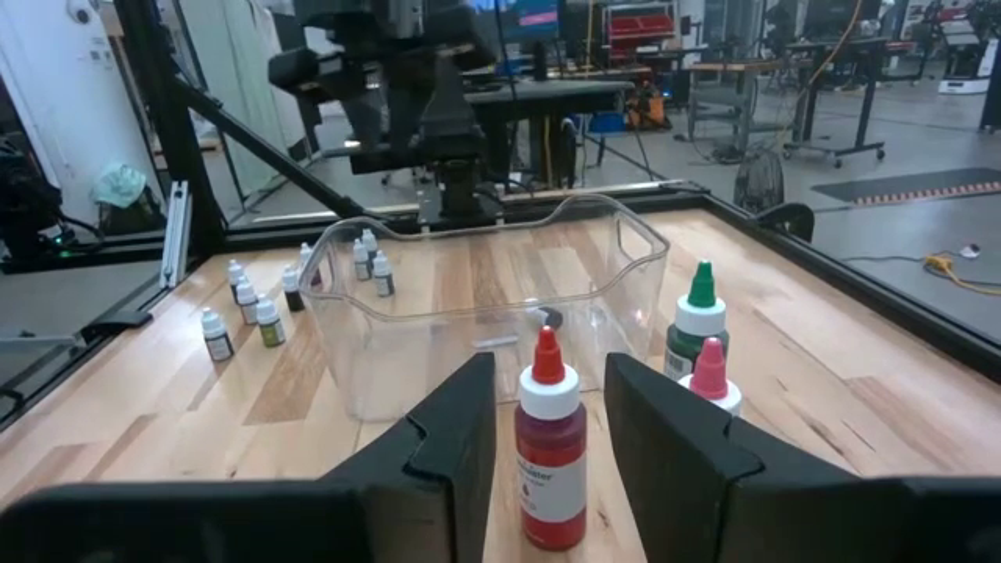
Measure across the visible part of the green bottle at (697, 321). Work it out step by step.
True span ~ 2.7 cm
Endpoints: (674, 321), (724, 321)
Apparent span = 724 - 674 = 50 px
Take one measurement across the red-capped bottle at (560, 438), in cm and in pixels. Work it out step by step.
True span ~ 3.2 cm
Endpoints: (516, 438), (585, 438)
Apparent span = 585 - 516 = 69 px
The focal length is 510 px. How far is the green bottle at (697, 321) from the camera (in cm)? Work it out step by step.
Distance from the camera = focal length * true span / apparent span = 510 * 2.7 / 50 = 27.5 cm
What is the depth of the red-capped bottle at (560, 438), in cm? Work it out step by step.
Distance from the camera = focal length * true span / apparent span = 510 * 3.2 / 69 = 23.7 cm
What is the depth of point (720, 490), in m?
0.060
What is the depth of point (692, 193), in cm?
76.9
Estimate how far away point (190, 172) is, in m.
0.658
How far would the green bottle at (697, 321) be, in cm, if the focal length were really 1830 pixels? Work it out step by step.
Distance from the camera = focal length * true span / apparent span = 1830 * 2.7 / 50 = 98.8 cm
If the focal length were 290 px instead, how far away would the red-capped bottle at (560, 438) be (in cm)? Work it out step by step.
Distance from the camera = focal length * true span / apparent span = 290 * 3.2 / 69 = 13.4 cm
